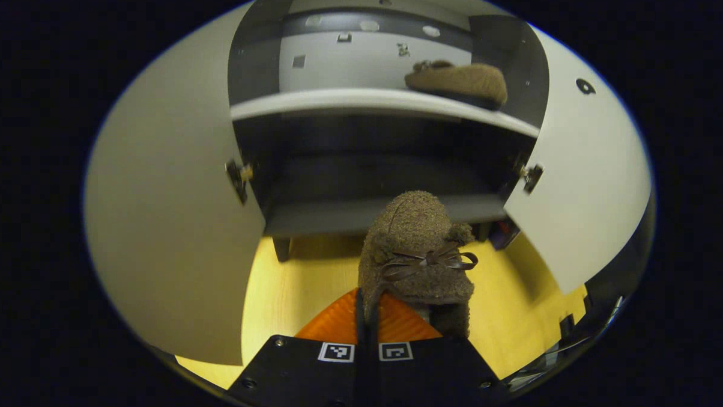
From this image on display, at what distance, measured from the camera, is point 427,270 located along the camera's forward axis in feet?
0.400

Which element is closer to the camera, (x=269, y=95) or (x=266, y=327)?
(x=266, y=327)

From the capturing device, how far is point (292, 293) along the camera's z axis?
33.0 cm

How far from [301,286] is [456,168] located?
0.502m

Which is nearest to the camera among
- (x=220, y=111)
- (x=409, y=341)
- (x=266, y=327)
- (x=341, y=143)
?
(x=409, y=341)

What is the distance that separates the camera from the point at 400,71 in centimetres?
36.3

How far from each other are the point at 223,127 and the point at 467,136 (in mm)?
521

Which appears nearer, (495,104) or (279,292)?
(495,104)

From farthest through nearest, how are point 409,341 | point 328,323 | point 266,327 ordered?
1. point 266,327
2. point 328,323
3. point 409,341

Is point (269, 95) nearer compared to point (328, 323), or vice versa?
point (328, 323)

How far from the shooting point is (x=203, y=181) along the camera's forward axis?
12.9 cm

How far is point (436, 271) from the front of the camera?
0.120m

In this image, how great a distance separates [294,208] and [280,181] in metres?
0.108

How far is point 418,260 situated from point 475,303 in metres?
0.322

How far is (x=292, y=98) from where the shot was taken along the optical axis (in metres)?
0.176

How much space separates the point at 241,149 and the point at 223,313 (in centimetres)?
21.6

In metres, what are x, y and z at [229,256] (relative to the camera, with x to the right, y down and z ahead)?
(-0.147, 0.064, 0.169)

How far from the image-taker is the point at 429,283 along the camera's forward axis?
0.114 m

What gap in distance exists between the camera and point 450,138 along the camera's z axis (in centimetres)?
49.6

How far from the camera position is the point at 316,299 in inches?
12.75

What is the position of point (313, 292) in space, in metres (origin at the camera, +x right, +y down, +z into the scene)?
(-0.098, 0.199, 0.335)

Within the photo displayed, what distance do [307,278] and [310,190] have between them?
0.679 feet

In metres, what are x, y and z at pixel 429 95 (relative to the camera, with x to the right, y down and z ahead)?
(0.103, -0.192, 0.243)
